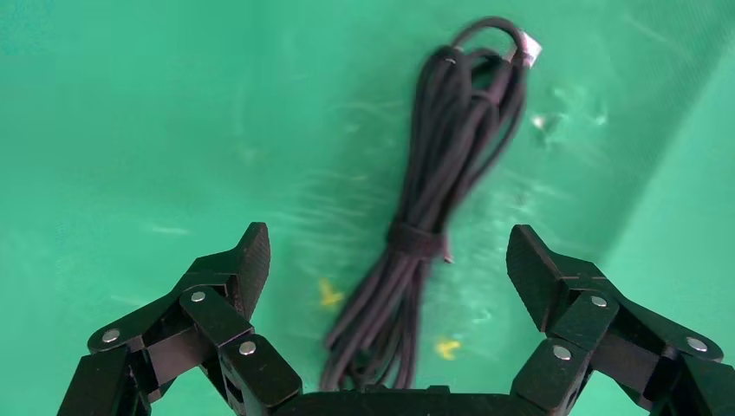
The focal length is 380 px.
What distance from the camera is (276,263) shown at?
0.544 feet

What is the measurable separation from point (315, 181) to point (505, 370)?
133 mm

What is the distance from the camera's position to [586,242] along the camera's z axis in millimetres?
180

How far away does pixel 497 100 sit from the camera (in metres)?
0.16

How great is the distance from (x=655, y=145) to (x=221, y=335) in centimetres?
19.5

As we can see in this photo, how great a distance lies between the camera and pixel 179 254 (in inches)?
6.36

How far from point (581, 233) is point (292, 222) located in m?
0.14

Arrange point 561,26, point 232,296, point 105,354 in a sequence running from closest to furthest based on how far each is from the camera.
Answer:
point 105,354 → point 232,296 → point 561,26

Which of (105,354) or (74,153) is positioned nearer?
(105,354)

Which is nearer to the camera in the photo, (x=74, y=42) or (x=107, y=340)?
(x=107, y=340)

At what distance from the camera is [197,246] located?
0.16 meters

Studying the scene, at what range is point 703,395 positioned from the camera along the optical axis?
0.07 metres

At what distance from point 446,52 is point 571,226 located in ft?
0.33

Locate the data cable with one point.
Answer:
(432, 225)

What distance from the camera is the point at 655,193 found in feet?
0.58

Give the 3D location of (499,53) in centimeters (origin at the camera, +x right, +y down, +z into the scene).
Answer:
(5.5, -6.7, 15.7)

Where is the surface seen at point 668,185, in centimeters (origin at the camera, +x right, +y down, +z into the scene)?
(14.1, -1.3, 17.5)

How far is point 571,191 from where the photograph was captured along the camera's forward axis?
175 millimetres
